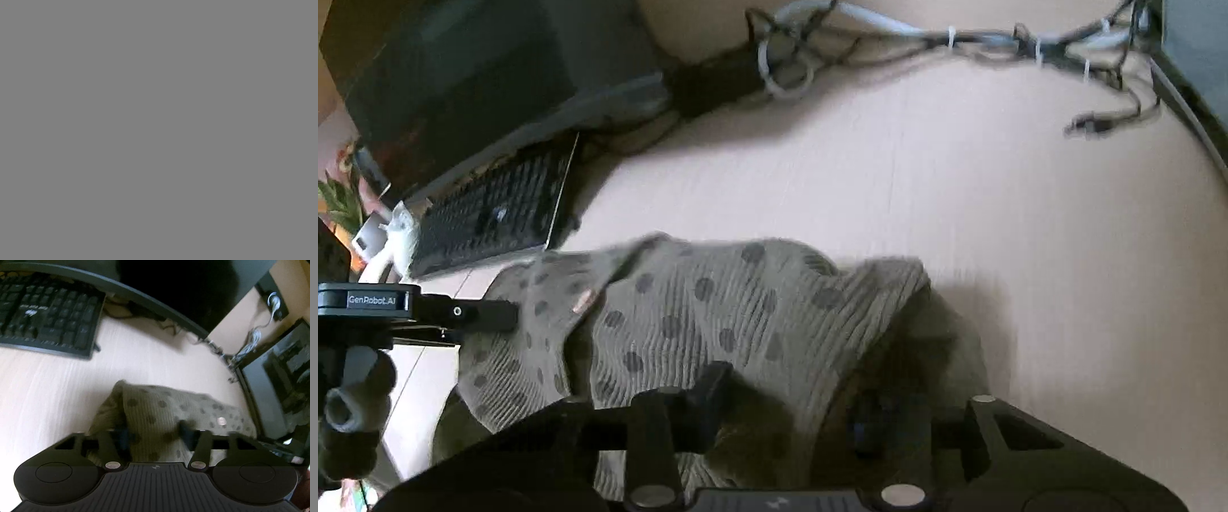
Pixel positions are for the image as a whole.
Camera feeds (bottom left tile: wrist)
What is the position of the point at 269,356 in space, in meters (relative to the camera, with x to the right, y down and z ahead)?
(0.423, -0.124, 0.413)

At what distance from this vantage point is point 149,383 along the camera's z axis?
24.8 cm

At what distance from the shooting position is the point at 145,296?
0.159 m

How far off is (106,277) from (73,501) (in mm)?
199

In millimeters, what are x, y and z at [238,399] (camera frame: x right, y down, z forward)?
(290, 31, 453)

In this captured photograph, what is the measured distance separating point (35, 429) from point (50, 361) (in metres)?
0.095

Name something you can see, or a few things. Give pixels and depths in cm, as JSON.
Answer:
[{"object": "keyboard", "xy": [48, 316], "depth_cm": 13.8}]

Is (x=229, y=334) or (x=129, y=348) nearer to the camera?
(x=129, y=348)

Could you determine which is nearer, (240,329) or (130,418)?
(130,418)

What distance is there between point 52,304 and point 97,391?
0.481 feet

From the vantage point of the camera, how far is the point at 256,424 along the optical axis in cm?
41.8

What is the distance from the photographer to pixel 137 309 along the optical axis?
1.018 feet

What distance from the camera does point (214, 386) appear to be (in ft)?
1.238

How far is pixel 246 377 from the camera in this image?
1.621 feet

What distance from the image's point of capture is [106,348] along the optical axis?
230 mm

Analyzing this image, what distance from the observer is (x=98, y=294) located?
0.193 m

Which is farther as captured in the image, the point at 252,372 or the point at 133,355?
the point at 252,372

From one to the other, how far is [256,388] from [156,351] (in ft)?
1.326
